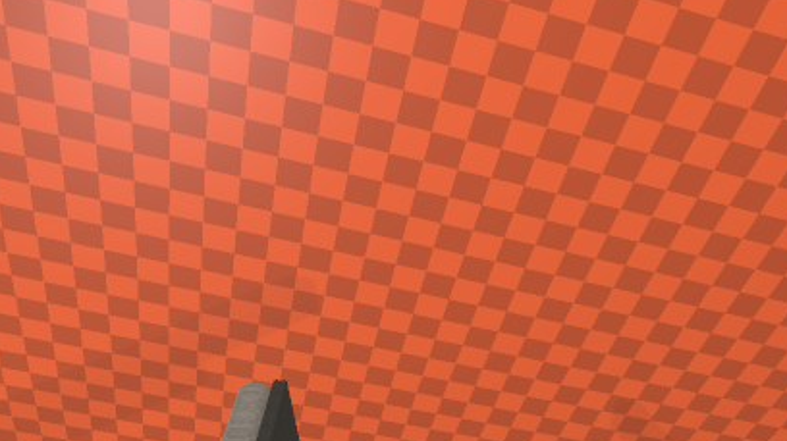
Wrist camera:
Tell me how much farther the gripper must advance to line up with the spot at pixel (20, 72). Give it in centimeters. about 10.3 cm
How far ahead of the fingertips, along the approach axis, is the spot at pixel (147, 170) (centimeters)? about 10.3 cm
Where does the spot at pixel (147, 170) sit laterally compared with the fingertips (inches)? 4.3 in to the left
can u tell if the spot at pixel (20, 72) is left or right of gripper left
